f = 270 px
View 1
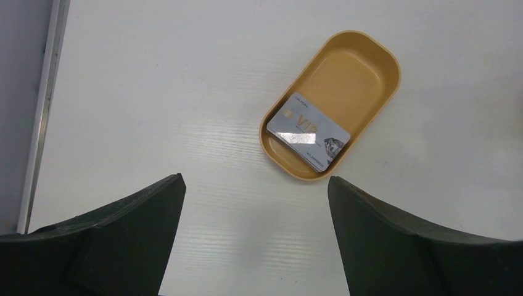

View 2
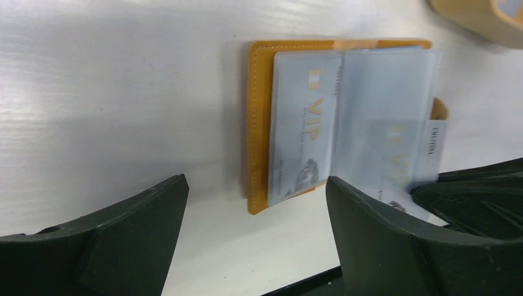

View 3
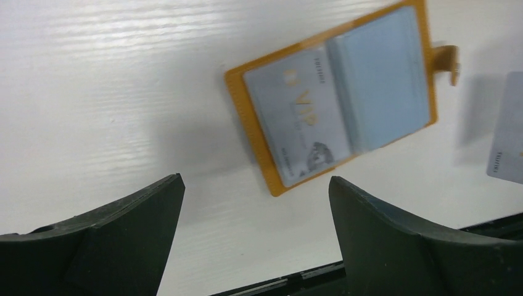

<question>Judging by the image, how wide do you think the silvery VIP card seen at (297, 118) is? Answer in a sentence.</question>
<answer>In reality, the silvery VIP card seen at (297, 118) is 0.060 meters wide.</answer>
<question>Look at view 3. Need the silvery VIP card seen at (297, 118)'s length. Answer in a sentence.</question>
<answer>At its longest, the silvery VIP card seen at (297, 118) measures roughly 0.092 meters.</answer>
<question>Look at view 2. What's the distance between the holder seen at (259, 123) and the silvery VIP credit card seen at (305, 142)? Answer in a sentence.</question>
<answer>Going straight from the holder seen at (259, 123) to the silvery VIP credit card seen at (305, 142) covers 0.038 meters.</answer>
